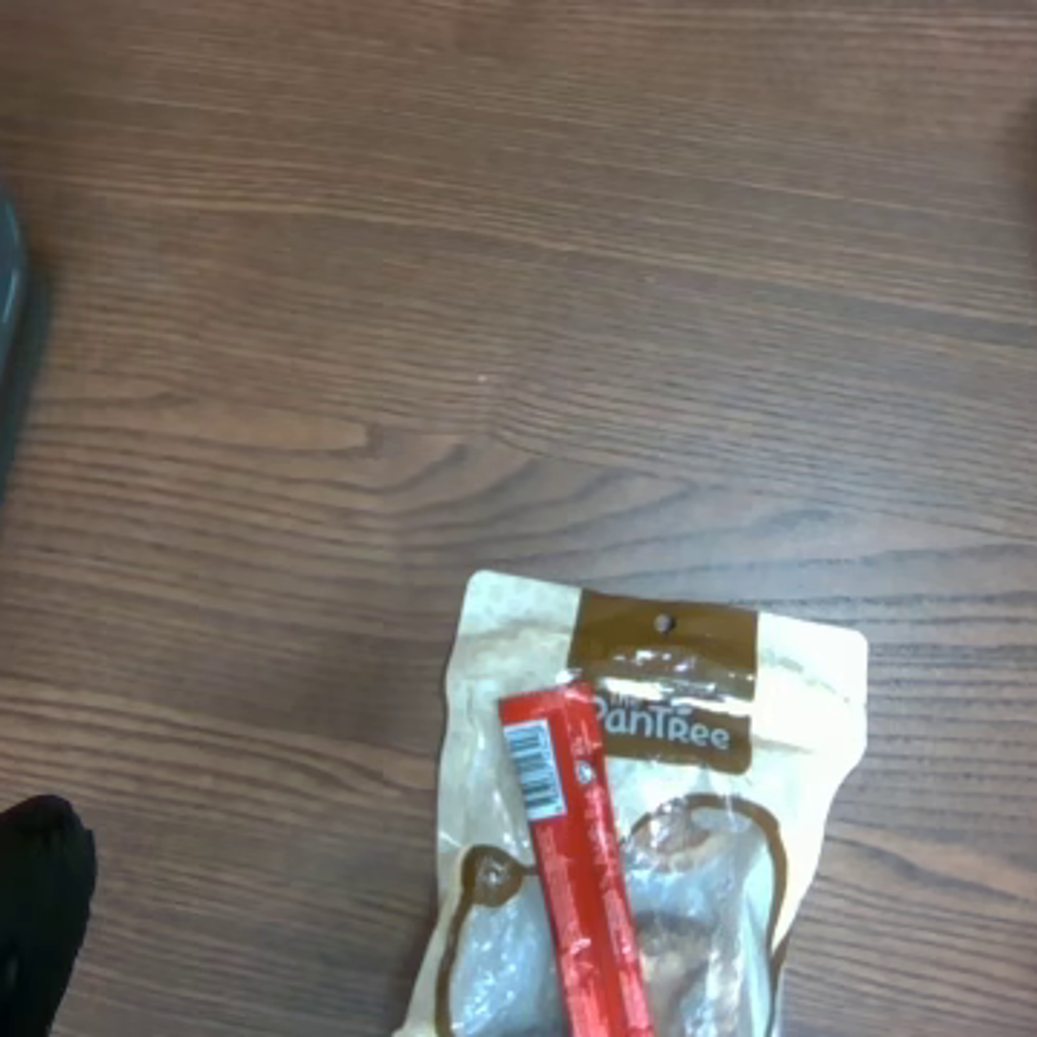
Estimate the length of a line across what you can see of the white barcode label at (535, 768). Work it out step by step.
Real span ≈ 3.2 cm
Edges: (524, 724), (547, 817)
Span in pixels = √((547 − 524)² + (817 − 724)²) = 96 px
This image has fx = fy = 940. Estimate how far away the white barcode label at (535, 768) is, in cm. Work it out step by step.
Depth = focal length × real span ÷ span in pixels = 940 × 3.2 ÷ 96 = 31.3 cm
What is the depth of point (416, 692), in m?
0.360
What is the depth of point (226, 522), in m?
0.371
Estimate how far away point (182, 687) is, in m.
0.360
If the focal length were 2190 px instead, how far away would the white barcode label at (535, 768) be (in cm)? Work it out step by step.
Depth = focal length × real span ÷ span in pixels = 2190 × 3.2 ÷ 96 = 73.0 cm
